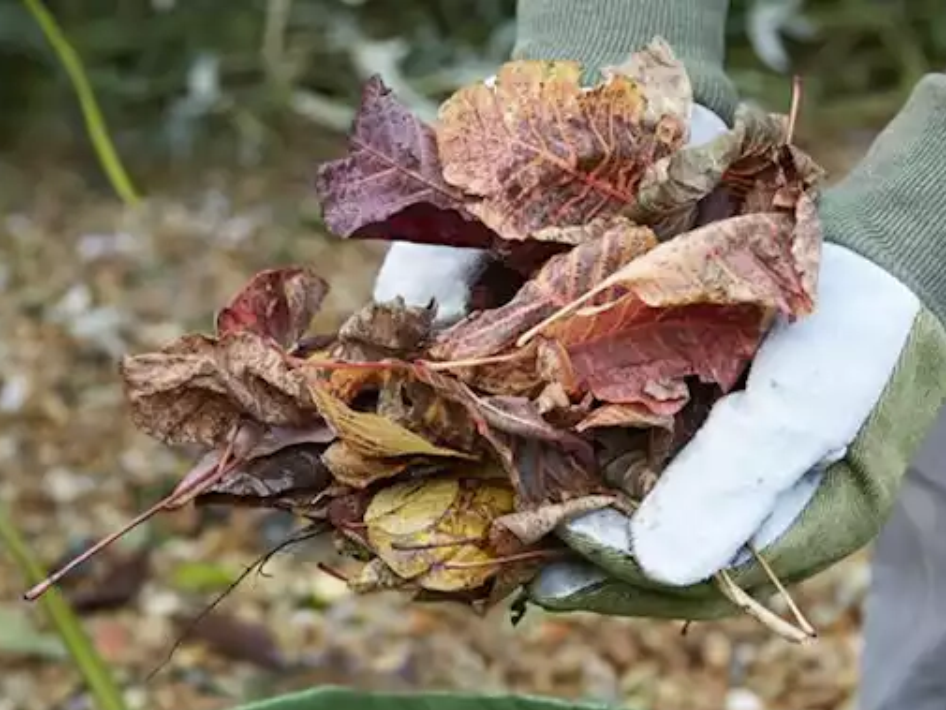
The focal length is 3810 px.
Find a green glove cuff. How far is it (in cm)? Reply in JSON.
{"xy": [943, 199], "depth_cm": 131.9}
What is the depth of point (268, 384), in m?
1.300
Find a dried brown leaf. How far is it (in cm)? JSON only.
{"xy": [553, 147], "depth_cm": 131.3}
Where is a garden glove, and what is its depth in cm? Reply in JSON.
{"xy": [827, 377], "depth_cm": 127.2}
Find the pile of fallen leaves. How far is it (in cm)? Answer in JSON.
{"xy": [534, 336], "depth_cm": 127.7}
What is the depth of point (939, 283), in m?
1.318
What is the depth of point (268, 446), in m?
1.310
